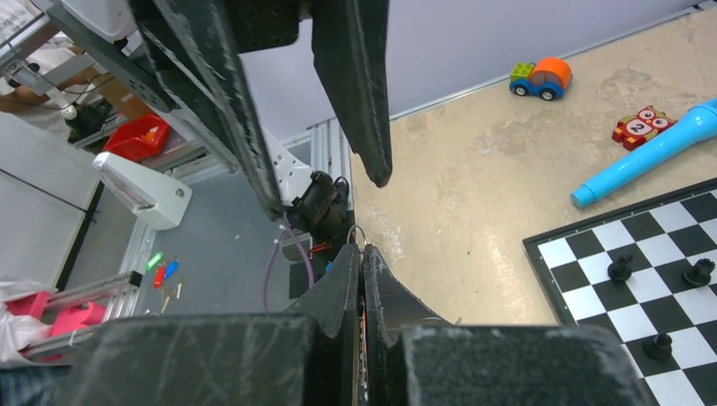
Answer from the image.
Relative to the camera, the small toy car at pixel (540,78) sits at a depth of 63.3 cm.
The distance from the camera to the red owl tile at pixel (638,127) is 53.7 cm.
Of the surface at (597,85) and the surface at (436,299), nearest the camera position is the surface at (436,299).
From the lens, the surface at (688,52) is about 59.5 cm away.
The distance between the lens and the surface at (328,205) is 57.8 cm.
